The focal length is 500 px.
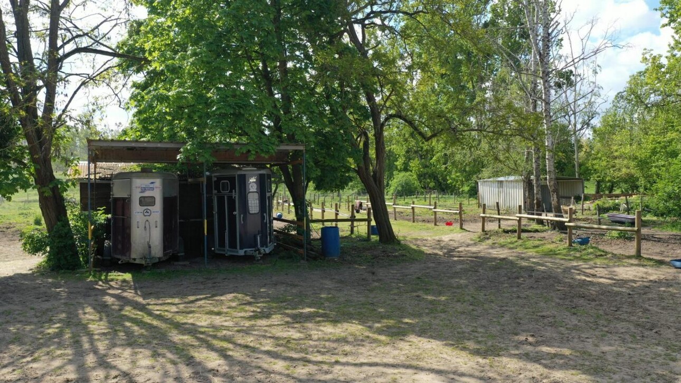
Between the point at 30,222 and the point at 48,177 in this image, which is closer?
the point at 48,177

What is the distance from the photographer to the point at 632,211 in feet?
82.5

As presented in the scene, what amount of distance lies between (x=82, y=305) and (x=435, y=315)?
18.9ft

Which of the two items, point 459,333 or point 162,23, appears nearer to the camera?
point 459,333

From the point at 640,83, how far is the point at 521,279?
106 feet

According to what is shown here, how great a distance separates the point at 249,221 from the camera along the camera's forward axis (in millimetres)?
12547

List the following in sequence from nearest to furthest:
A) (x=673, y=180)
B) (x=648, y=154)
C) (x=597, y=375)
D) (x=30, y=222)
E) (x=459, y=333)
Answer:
(x=597, y=375)
(x=459, y=333)
(x=673, y=180)
(x=30, y=222)
(x=648, y=154)

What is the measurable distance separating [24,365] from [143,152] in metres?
7.23

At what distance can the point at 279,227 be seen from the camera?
2217cm

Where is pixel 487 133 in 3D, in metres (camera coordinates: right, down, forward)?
(4.64, -1.83, 15.74)

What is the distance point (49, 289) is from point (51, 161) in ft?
14.7

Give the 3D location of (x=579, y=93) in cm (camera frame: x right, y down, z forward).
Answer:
(1329, -545, 2773)

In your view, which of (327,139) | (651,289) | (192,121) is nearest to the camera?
(651,289)

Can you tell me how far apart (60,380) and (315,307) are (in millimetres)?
3988

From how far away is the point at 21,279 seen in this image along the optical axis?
35.1 ft

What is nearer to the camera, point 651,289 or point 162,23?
point 651,289

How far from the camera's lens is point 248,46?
11.7 m

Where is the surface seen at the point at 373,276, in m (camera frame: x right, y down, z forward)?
(0.74, 1.90, 11.11)

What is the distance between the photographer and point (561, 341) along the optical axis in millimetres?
6273

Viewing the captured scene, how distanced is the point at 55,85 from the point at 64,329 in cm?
768

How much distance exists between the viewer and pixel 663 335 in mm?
6559

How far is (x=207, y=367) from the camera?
5273 mm

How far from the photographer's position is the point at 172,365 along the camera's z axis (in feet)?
17.5
